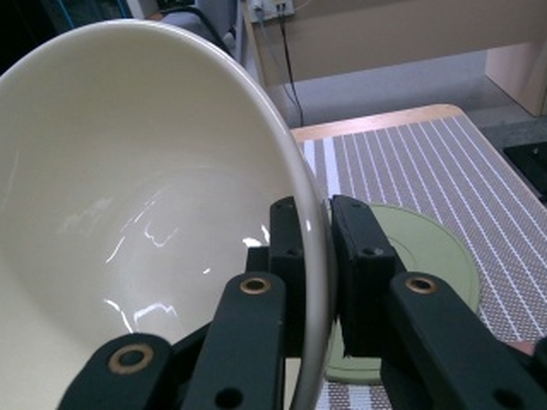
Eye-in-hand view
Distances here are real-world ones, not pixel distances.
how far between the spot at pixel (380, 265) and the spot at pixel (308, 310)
1.7 cm
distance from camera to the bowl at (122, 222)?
18.2 cm
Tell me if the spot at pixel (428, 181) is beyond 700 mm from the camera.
nope
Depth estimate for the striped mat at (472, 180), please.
32.7 cm
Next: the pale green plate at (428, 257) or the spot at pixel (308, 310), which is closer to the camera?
the spot at pixel (308, 310)
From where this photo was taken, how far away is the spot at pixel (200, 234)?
17.1 cm
